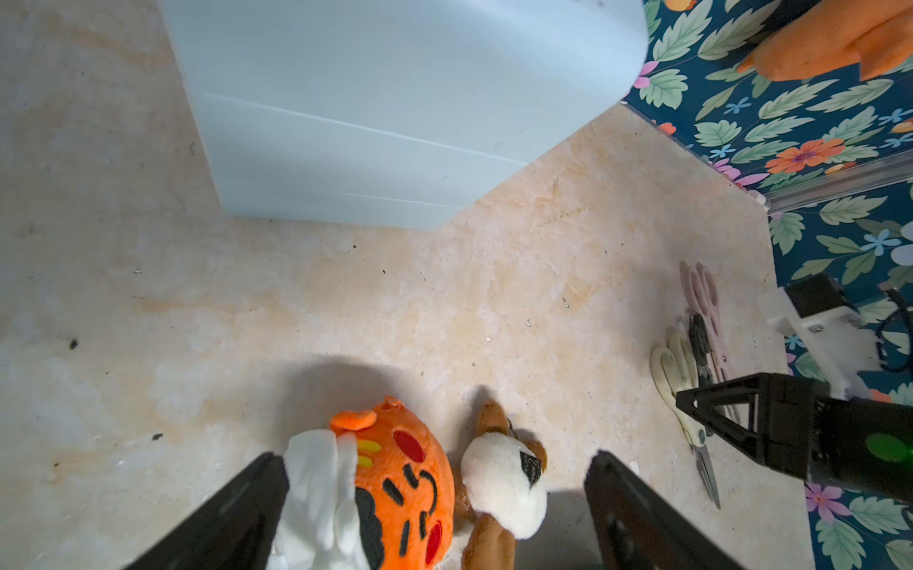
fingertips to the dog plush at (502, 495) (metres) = 0.14
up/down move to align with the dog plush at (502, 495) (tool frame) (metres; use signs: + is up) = -0.11
